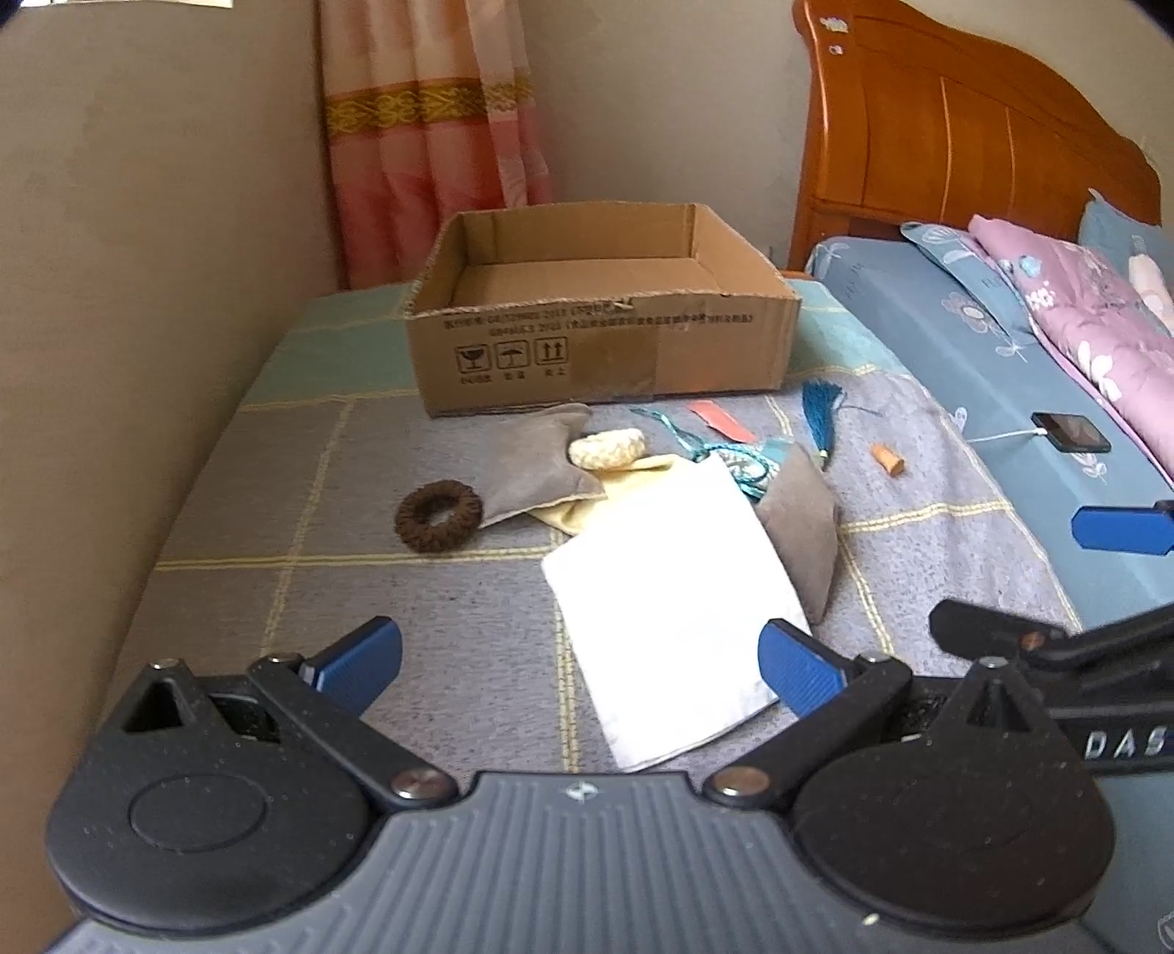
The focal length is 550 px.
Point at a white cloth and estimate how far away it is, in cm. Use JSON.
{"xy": [666, 591], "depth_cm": 22.4}
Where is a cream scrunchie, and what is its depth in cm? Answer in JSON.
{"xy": [609, 448], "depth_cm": 27.3}
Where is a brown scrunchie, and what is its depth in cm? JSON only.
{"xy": [422, 505], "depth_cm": 28.5}
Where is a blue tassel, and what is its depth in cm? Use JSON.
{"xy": [821, 395], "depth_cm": 36.2}
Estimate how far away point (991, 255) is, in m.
0.782
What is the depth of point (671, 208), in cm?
49.5
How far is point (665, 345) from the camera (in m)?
0.335
